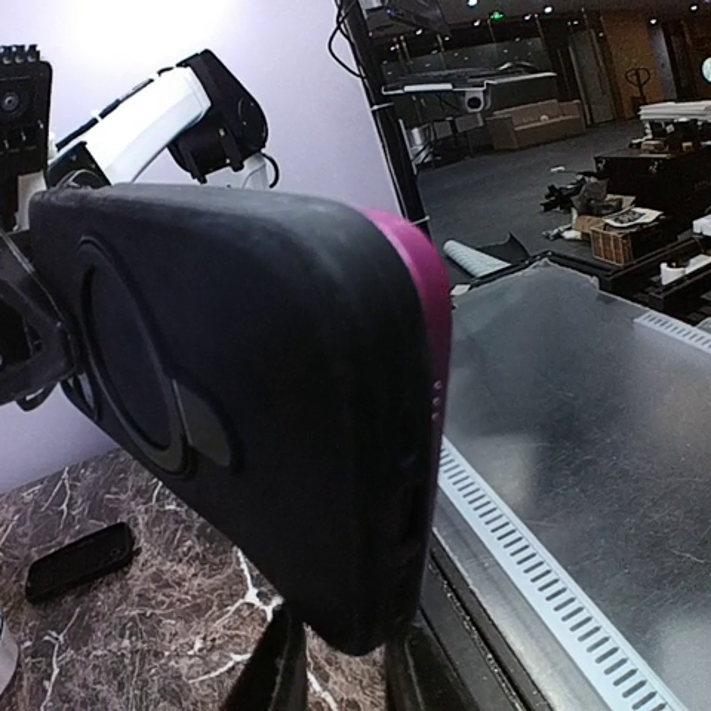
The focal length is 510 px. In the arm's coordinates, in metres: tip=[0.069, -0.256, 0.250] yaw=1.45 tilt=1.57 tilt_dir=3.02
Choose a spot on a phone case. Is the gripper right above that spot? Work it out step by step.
Phone case: at (259, 385)
Where the gripper would land: (346, 626)
Gap right in the image ≈ 0.005 m (measured parallel to the ground, though from here the point appears left of the landing spot)
Gap up in the image ≈ -0.001 m
Image right, in the arm's axes = (cos(yaw), sin(yaw)) = (cos(1.45), sin(1.45)) = (0.121, 0.993)
Image up, in the arm's axes = (-sin(yaw), cos(yaw)) = (-0.993, 0.121)
Move = gap right · image right + gap up · image up = 0.005 · (0.121, 0.993) + (-0.001) · (-0.993, 0.121) = (0.002, 0.005) m
Goal = tip + move = (0.069, -0.256) + (0.002, 0.005) = (0.071, -0.251) m
Distance to move = √(0.002² + 0.005²) = 0.005 m
Lined up (within 0.02 m)? 0.005 < 0.02, so yes
